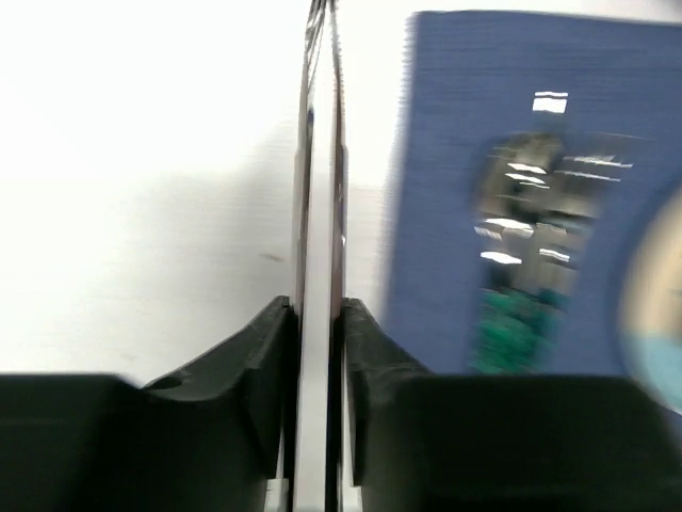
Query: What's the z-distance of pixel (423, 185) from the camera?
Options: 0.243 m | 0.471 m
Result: 0.243 m
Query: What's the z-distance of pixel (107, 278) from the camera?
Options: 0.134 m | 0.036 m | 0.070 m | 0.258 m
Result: 0.258 m
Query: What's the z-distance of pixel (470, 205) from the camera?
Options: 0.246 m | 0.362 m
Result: 0.246 m
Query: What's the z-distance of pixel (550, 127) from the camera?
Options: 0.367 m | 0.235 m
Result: 0.235 m
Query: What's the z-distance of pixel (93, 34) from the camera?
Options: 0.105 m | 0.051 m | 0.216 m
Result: 0.216 m
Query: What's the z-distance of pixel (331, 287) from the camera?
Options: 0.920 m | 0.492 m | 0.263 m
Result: 0.263 m
